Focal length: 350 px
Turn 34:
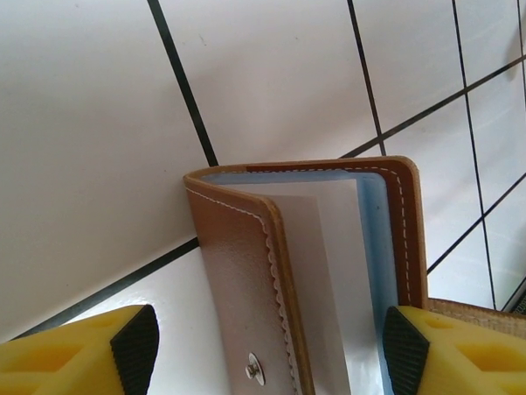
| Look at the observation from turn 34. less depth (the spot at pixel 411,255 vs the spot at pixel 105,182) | the spot at pixel 411,255 |
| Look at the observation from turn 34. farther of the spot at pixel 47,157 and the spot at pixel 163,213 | the spot at pixel 163,213 |
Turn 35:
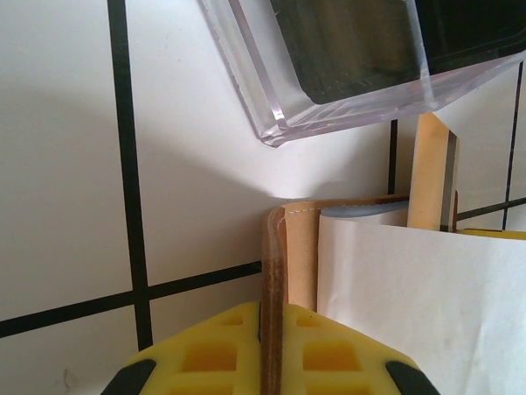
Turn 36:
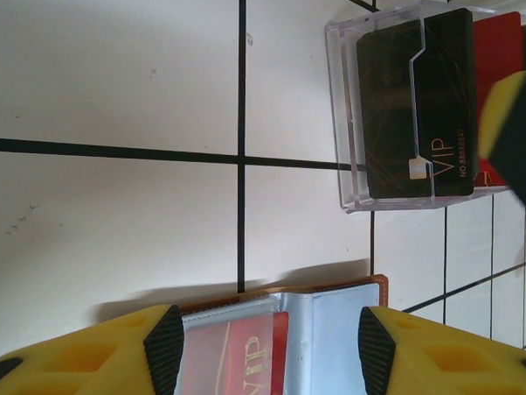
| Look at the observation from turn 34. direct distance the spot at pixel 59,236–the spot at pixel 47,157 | 1 in |
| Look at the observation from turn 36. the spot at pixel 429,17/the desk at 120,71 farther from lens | the spot at pixel 429,17 |
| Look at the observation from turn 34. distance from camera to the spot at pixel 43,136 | 4 in |
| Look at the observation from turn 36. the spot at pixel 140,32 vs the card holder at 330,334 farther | the card holder at 330,334 |
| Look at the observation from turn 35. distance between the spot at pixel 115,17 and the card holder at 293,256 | 3 in |
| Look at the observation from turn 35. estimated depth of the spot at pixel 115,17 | 3 in |
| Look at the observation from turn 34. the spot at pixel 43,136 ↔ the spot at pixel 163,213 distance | 2 in |
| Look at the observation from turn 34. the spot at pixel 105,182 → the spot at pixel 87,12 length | 2 in |
